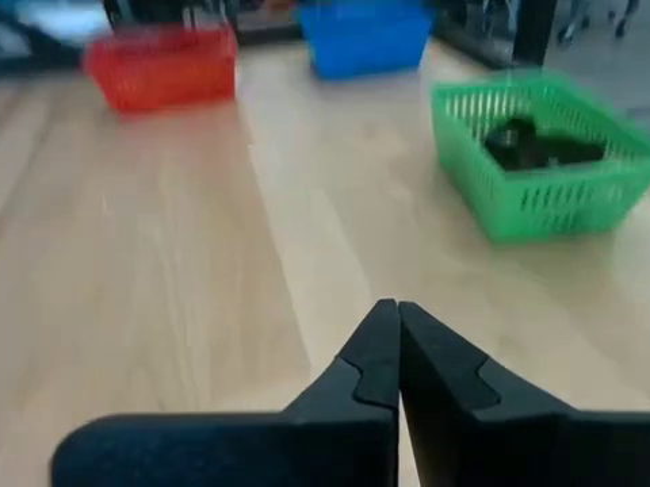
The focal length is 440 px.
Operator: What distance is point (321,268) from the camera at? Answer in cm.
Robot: 28 centimetres
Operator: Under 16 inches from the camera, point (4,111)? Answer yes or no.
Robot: No
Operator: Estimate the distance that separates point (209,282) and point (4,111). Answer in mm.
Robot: 417 millimetres
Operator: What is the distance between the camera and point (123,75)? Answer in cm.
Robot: 45 centimetres
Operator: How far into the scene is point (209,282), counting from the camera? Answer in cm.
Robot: 27 centimetres
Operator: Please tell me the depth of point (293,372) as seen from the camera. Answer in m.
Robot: 0.22 metres
